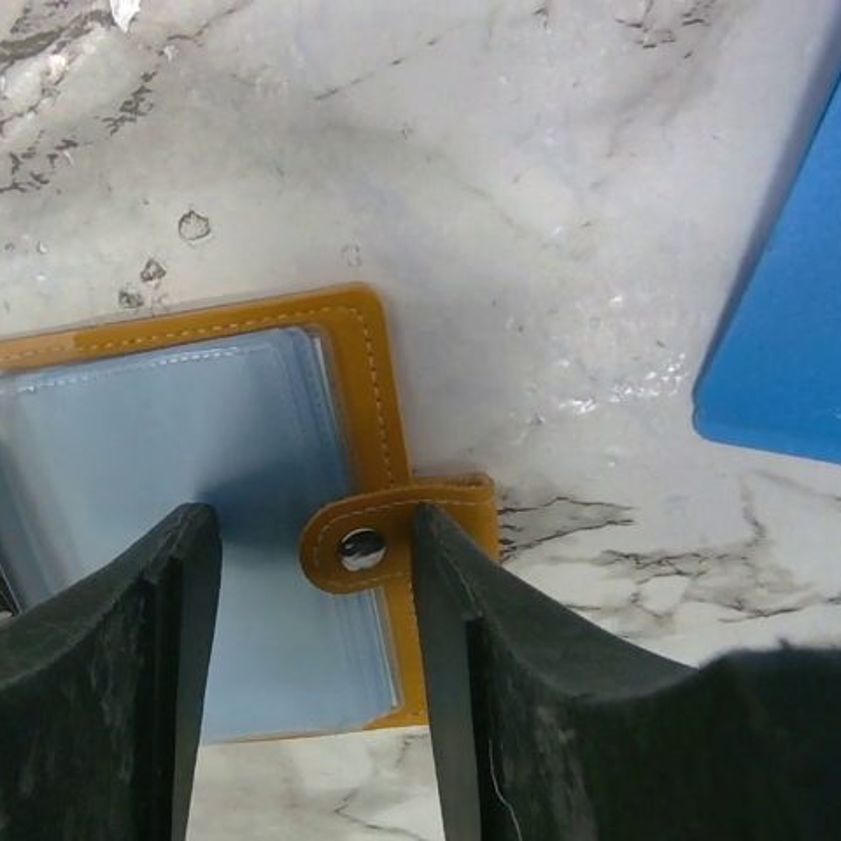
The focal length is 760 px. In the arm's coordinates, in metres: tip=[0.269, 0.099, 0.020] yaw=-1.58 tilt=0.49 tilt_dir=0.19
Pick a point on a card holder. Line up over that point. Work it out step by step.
Card holder: at (223, 407)
Where the gripper would land: (312, 519)
Offset right in the picture: about -0.017 m
Offset up in the picture: about 0.022 m
Picture right, in the arm's axes = (cos(yaw), sin(yaw)) = (cos(-1.58), sin(-1.58)) = (-0.009, -1.000)
Picture up, in the arm's axes = (-sin(yaw), cos(yaw)) = (1.000, -0.009)
Move = offset right * picture right + offset up * picture up = -0.017 * (-0.009, -1.000) + 0.022 * (1.000, -0.009) = (0.022, 0.017) m
New position = tip + move = (0.269, 0.099) + (0.022, 0.017) = (0.291, 0.116) m
Distance to move = sqrt(0.022^2 + 0.017^2) = 0.028 m
Lined up before the move (within 0.02 m)? 0.028 >= 0.02, so no
